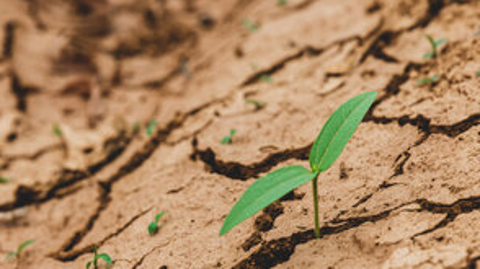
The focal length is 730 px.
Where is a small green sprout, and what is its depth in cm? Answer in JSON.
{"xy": [299, 173], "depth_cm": 24.7}
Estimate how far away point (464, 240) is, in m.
0.245
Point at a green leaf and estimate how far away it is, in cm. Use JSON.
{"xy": [266, 193], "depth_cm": 24.4}
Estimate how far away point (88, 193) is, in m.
0.347
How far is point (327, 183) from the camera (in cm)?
29.0
